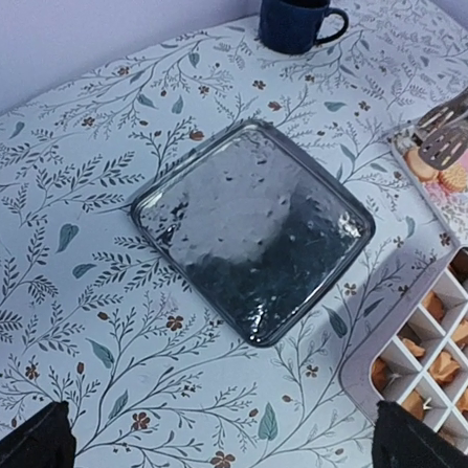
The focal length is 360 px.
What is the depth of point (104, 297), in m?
0.304
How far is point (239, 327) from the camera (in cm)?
30.1
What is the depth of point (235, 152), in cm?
36.8
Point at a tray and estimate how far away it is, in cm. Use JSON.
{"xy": [253, 222], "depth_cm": 33.9}
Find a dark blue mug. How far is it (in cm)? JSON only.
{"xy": [291, 23], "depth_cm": 39.0}
